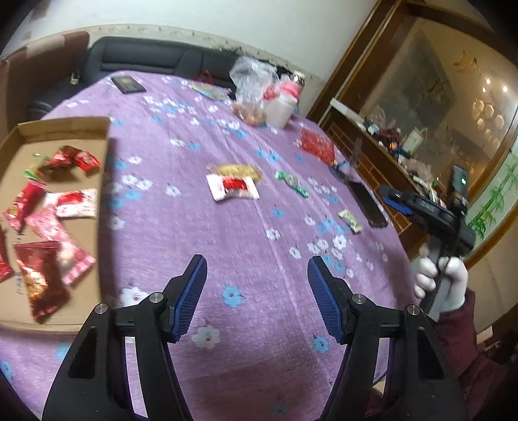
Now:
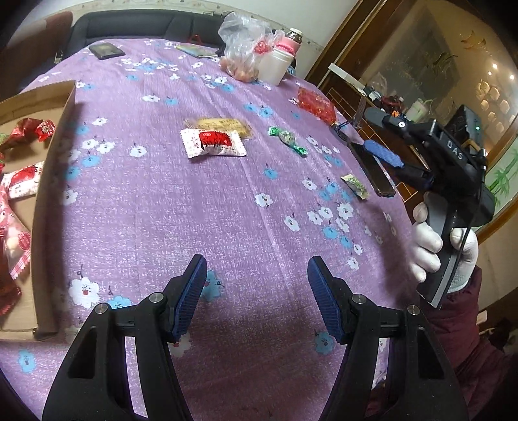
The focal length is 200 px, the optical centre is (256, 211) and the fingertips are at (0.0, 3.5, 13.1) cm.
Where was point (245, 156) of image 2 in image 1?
[258, 198]
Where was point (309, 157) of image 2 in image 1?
[310, 197]
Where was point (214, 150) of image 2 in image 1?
[234, 193]
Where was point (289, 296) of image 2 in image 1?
[293, 307]
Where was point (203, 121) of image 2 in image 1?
[223, 167]
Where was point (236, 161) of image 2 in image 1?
[251, 202]
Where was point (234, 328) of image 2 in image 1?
[252, 328]
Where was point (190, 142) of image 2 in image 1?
[215, 187]
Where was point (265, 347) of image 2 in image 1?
[275, 344]
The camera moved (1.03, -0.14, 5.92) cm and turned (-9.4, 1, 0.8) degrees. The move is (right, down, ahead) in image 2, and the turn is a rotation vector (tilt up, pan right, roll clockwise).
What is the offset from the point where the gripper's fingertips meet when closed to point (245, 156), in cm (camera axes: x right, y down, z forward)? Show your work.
In image 1: (258, 198)
Lens distortion: small
Without the rotation = (258, 198) rotated by (9.4, -1, -0.8) degrees = (254, 164)
Disparity in x = 254 - 245 = 9 px, too small to triangulate
Depth by eye ≈ 24.5 cm
Right of the camera ≈ -1.4 cm
Down from the camera ≈ -7.0 cm
From the fingertips = (right, down, depth) - fingertips = (-1.4, -7.0, 24.5) - (0.0, 3.5, 13.1) = (-1.4, -10.5, 11.4) cm
Between the fingers? no
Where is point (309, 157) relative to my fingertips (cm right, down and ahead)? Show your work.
In image 1: (310, 197)
Lens distortion: small
Without the rotation = (310, 197) rotated by (9.4, -1, -0.8) degrees = (307, 163)
Disparity in y = 163 - 157 = 6 px, too small to triangulate
Depth by eye ≈ 31.2 cm
Right of the camera ≈ 8.7 cm
Down from the camera ≈ -8.9 cm
From the fingertips = (right, down, depth) - fingertips = (8.7, -8.9, 31.2) - (0.0, 3.5, 13.1) = (8.7, -12.4, 18.1) cm
Between the fingers? no
